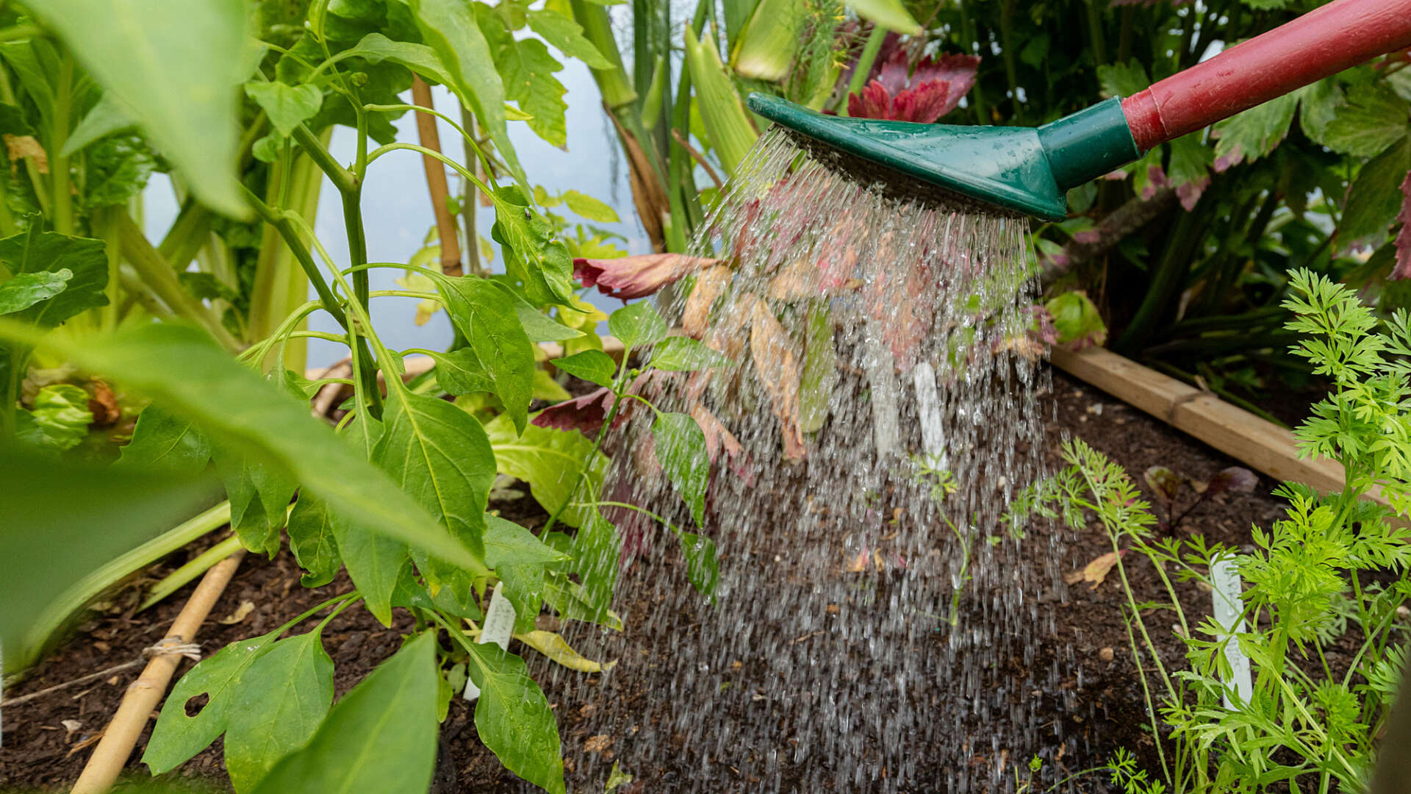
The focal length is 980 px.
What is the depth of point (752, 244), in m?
0.888
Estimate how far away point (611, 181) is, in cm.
138.8
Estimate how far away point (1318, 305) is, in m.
0.484
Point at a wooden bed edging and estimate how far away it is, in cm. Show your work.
Pixel: (1202, 418)
Edges: (1056, 348), (1383, 503)
Span in pixels = sqrt((1383 - 1056)^2 + (503 - 348)^2) = 362 px
Physical span ≈ 36.6 cm
Depth = focal length * physical span / span in pixels = 980 * 36.6 / 362 = 99.1 cm
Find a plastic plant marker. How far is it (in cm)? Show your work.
Pixel: (1231, 625)
Edges: (1223, 556), (1240, 700)
Span in pixels = sqrt((1240 - 1223)^2 + (700 - 556)^2) = 145 px
Physical span ≈ 8.7 cm
Depth = focal length * physical span / span in pixels = 980 * 8.7 / 145 = 58.8 cm
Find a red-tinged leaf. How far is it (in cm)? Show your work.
Pixel: (635, 273)
Edges: (575, 277), (719, 263)
Span in pixels = sqrt((719 - 575)^2 + (277 - 263)^2) = 145 px
Physical span ≈ 11.7 cm
Depth = focal length * physical span / span in pixels = 980 * 11.7 / 145 = 79.1 cm
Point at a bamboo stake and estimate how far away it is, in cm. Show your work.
Pixel: (151, 684)
Edges: (87, 792), (242, 548)
Span in pixels = sqrt((242 - 87)^2 + (792 - 548)^2) = 289 px
Physical span ≈ 18.8 cm
Depth = focal length * physical span / span in pixels = 980 * 18.8 / 289 = 63.8 cm
